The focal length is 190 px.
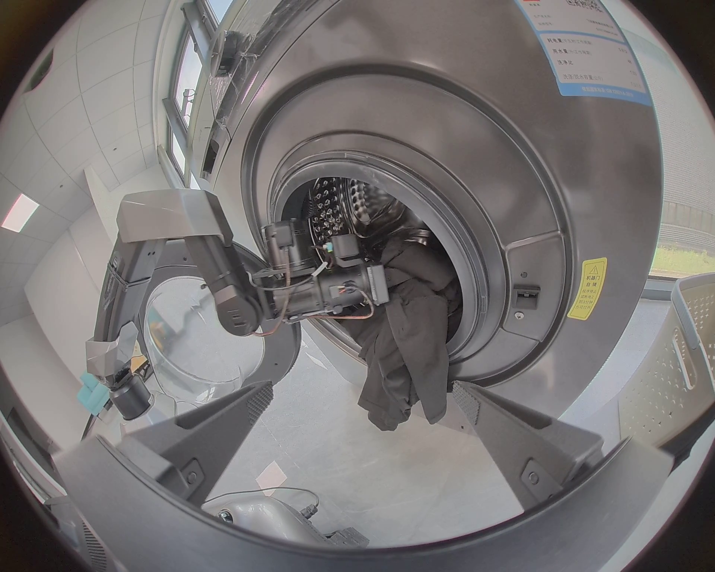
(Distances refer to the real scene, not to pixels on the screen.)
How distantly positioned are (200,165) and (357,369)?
573mm

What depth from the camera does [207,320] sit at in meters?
0.34

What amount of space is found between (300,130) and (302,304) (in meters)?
0.19

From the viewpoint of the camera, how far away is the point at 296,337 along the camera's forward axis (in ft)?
1.37

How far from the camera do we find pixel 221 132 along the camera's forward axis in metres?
0.19

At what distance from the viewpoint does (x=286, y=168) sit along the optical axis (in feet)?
0.63

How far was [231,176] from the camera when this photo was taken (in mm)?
247

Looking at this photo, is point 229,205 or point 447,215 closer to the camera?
point 447,215

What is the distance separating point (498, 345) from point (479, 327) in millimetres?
33

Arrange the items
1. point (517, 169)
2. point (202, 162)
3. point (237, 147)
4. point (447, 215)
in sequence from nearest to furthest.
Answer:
point (517, 169) < point (447, 215) < point (237, 147) < point (202, 162)

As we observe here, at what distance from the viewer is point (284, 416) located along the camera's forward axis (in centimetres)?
61.1

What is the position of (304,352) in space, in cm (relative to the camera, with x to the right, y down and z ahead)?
(-24.7, 30.9, 85.1)

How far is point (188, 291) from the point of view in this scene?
0.30 meters

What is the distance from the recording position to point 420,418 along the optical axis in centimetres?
44.6

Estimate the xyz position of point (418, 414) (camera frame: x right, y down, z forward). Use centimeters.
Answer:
(16.1, 34.9, 44.9)

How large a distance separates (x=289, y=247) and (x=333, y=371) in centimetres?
62.6

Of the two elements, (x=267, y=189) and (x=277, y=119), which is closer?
(x=277, y=119)

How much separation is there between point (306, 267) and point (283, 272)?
28 millimetres

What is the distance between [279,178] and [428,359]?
0.28 m

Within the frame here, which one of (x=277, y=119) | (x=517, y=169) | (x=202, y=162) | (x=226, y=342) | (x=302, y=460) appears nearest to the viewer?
(x=517, y=169)

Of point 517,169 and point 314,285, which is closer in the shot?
point 517,169

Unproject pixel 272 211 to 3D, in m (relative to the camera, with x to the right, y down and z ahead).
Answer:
(-0.119, -0.103, 0.247)

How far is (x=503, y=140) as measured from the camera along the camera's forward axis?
74 mm
